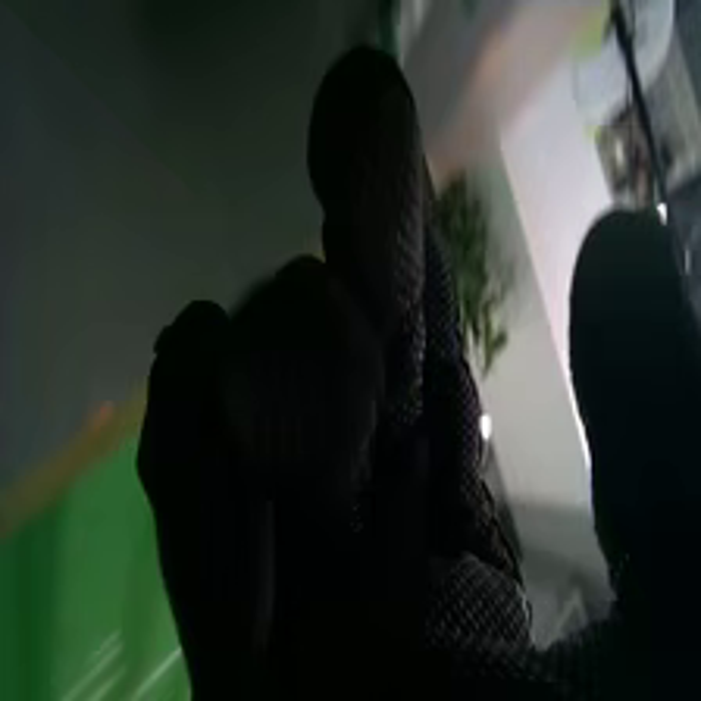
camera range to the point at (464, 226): 283.0 cm.
